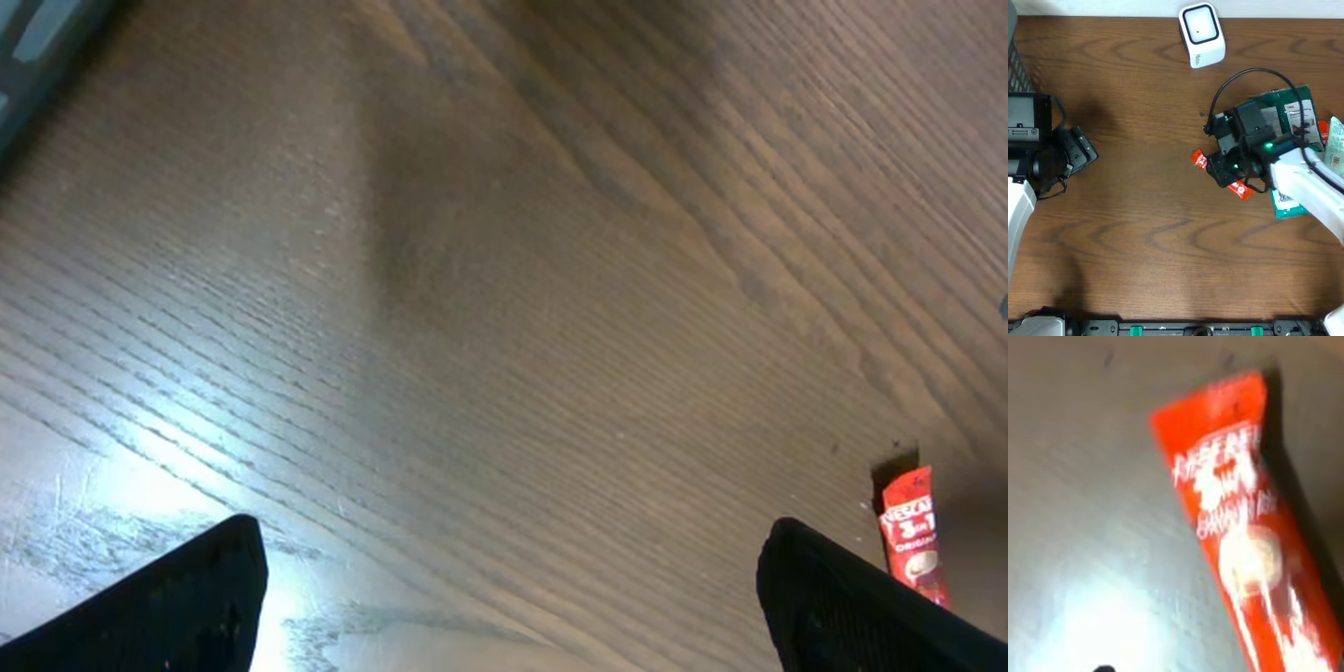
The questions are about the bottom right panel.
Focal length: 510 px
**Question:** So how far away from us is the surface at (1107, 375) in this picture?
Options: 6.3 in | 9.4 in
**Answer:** 6.3 in

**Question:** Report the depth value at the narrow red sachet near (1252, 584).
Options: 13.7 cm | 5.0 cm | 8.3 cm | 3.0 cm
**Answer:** 13.7 cm

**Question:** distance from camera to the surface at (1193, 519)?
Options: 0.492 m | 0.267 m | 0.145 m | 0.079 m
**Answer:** 0.145 m

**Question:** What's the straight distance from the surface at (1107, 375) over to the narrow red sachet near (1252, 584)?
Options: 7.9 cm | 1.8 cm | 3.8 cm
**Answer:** 7.9 cm

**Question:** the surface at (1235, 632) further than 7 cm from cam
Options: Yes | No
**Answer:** Yes

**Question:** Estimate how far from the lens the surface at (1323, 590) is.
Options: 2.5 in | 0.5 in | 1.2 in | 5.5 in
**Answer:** 5.5 in

